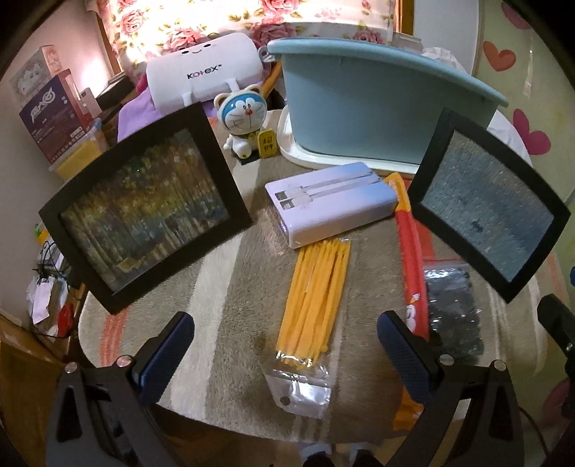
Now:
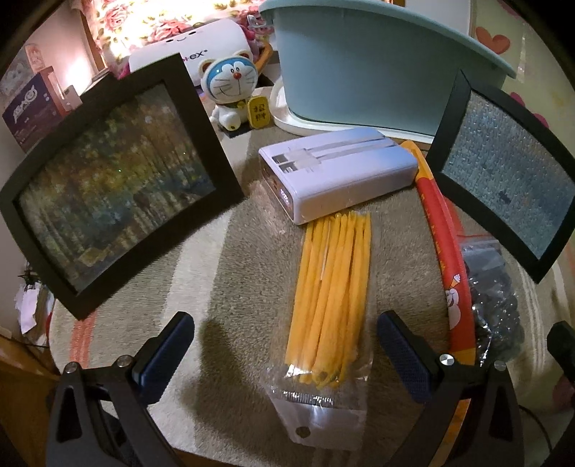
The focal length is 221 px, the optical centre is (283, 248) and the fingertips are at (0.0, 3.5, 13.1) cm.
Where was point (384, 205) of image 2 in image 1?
[365, 233]
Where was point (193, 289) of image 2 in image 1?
[211, 294]
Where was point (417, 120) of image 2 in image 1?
[407, 151]
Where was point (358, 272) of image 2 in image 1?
[334, 287]
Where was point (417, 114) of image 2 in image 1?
[407, 146]
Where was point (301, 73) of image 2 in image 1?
[304, 112]
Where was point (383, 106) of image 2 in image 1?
[376, 140]
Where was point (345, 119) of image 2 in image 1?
[343, 151]
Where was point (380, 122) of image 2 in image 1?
[374, 154]
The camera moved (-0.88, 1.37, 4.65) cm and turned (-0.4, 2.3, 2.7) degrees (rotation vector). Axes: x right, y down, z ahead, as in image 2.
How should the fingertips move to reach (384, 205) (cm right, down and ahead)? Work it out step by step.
Same point in image 1: (365, 233)
Lens distortion: too large to triangulate
Depth ≈ 16.6 cm
Right of the camera ≈ 8.3 cm
Down from the camera ≈ -3.5 cm
Offset = (right, down, depth) - fingertips = (8.3, -3.5, 16.6) - (0.0, 3.5, 13.1) = (8.3, -7.0, 3.5) cm
Would closing now pinch that exact spot? no
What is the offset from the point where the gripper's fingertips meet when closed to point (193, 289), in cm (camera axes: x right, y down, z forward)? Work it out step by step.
Same point in image 1: (211, 294)
Lens distortion: too large to triangulate
Depth ≈ 14.0 cm
Right of the camera ≈ -6.1 cm
Down from the camera ≈ 2.8 cm
Offset = (right, down, depth) - fingertips = (-6.1, 2.8, 14.0) - (0.0, 3.5, 13.1) = (-6.1, -0.7, 0.9) cm
Would closing now pinch that exact spot? no
